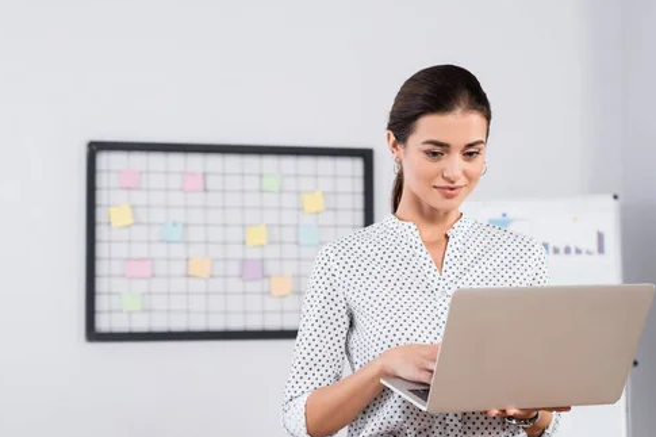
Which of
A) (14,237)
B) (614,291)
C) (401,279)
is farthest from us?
(14,237)

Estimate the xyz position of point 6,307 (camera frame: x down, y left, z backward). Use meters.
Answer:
(0.28, 1.00, -2.85)

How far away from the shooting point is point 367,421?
1361mm

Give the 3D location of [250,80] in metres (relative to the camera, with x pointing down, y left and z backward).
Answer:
(-0.46, 0.26, -3.05)

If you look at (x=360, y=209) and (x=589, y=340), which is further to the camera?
(x=360, y=209)

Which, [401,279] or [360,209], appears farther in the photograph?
[360,209]

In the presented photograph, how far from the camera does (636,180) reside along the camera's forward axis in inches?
126

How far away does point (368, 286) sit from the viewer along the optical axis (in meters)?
1.41

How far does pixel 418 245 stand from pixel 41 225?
70.0 inches

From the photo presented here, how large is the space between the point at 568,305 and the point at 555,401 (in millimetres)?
151

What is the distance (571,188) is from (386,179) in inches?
26.6

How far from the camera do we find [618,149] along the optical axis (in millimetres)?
3299

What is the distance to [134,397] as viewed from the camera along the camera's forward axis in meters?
2.91

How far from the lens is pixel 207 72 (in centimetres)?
302

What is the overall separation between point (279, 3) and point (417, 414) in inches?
80.7

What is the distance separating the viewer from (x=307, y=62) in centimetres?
310

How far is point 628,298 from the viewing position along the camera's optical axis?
3.87 feet

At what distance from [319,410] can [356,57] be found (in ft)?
6.57

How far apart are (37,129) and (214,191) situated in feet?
1.93

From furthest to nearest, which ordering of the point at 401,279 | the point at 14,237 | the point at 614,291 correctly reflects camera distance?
1. the point at 14,237
2. the point at 401,279
3. the point at 614,291

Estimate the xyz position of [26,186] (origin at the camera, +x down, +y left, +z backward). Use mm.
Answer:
(-102, 947, -2878)

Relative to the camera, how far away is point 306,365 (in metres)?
1.38
